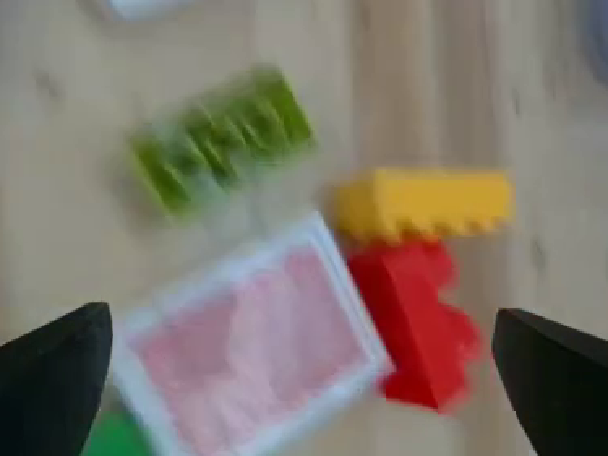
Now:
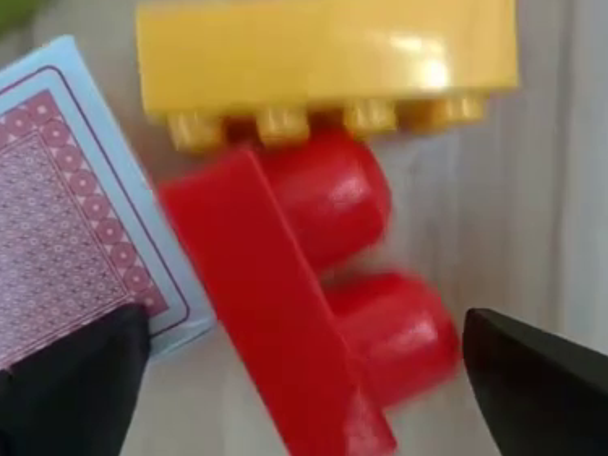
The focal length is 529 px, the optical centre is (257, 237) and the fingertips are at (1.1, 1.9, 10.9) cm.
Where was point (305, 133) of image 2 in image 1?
[432, 231]
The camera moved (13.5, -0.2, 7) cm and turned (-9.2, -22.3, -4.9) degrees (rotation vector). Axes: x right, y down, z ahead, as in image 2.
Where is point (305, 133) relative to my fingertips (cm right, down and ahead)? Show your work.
Match in image 1: (432, 231)
Lens distortion: small
Corrected for the turn = (432, 231) rotated by (9.2, 22.3, 4.9) degrees = (720, 161)
Parallax in x = 720 − 305 = 415 px
Pixels from centre = 720 − 257 = 463 px
Depth = (focal length × move right − pixels from centre × move ahead) / parallax = (529 × 13.5 − 463 × 7) / 415 = (7141.5 − 3241) / 415 = 3900.5 / 415 = 9.4 cm
Right of the camera = (x − centre x) × depth / focal length = (305 − 257) × 9.4 / 529 = 0.9 cm
Down from the camera = (y − centre y) × depth / focal length = (133 − 237) × 9.4 / 529 = -1.8 cm
Offset = (right, down, depth) − fingertips = (0.9, -1.8, 9.4) − (1.1, 1.9, 10.9) = (-0.2, -3.7, -1.5) cm
Between the fingers? no
